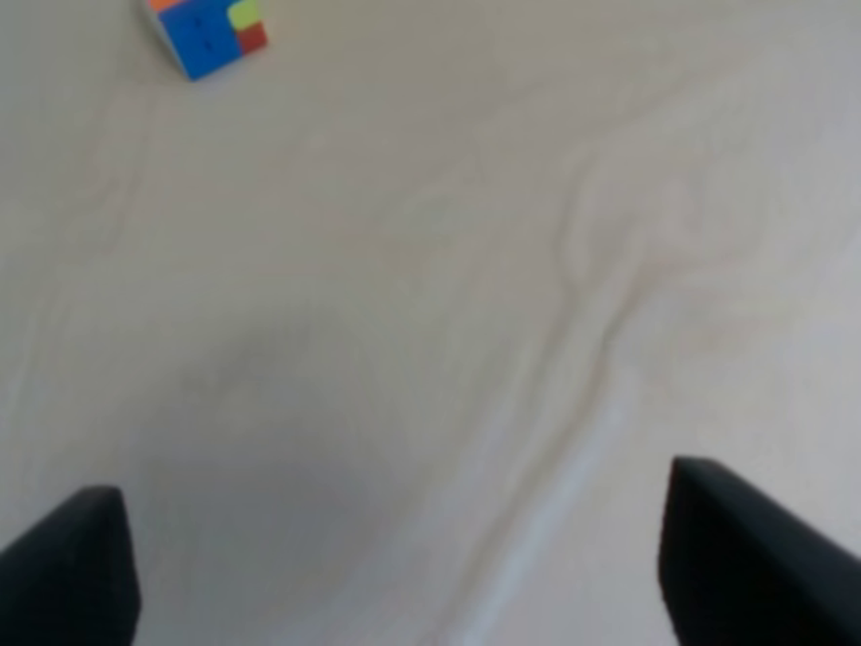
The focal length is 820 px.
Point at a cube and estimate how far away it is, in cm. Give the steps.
Location: (206, 30)
Edge pixels: (164, 40), (267, 40)
Apparent span = 267 − 164 = 103 px
True span ≈ 6.1 cm
Depth = focal length × true span ÷ apparent span = 820 × 6.1 ÷ 103 = 48.6 cm
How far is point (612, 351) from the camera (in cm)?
39.6
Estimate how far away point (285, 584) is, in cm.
35.9
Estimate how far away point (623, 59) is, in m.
0.480
